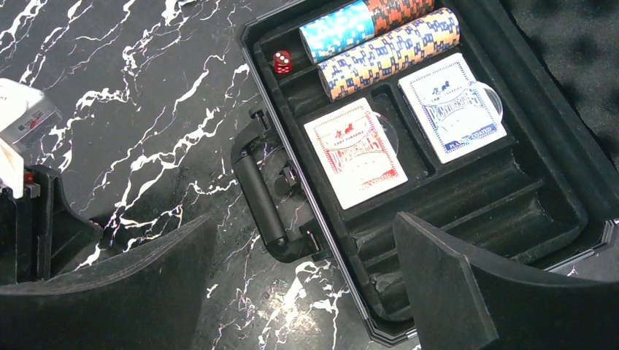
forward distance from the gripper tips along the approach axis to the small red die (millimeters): 221
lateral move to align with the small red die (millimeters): 23 to the left
